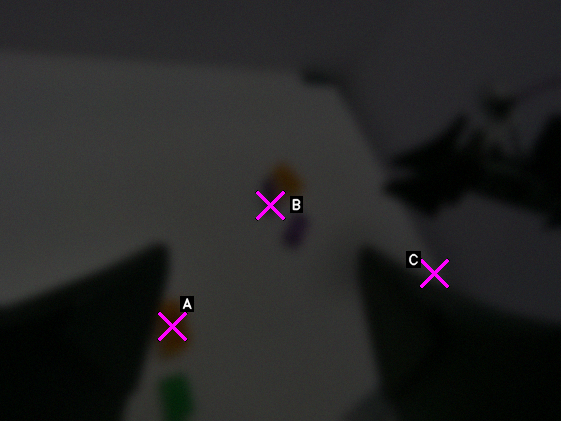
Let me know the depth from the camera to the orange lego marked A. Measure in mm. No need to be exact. 435
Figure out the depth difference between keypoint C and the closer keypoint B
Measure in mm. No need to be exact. 187
